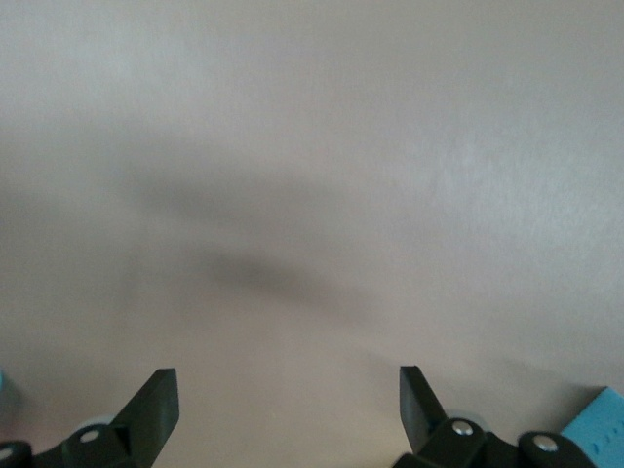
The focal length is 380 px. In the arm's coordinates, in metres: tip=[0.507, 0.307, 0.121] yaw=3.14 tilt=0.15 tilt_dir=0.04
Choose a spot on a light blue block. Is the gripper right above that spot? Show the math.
Light blue block: pixel (597, 429)
Where the gripper would land: (321, 295)
Error right in the picture: about 0.188 m
Error up in the picture: about -0.085 m
Picture right, in the arm's axes = (cos(yaw), sin(yaw)) = (cos(3.14), sin(3.14)) = (-1.000, 0.002)
Picture up, in the arm's axes = (-sin(yaw), cos(yaw)) = (-0.002, -1.000)
Move = error right * picture right + error up * picture up = 0.188 * (-1.000, 0.002) + (-0.085) * (-0.002, -1.000) = (-0.188, 0.085) m
Target = tip + move = (0.507, 0.307) + (-0.188, 0.085) = (0.319, 0.392) m
Length of the move = sqrt((-0.188)^2 + 0.085^2) = 0.206 m
Lined up (within 0.02 m)? 0.206 >= 0.02, so no
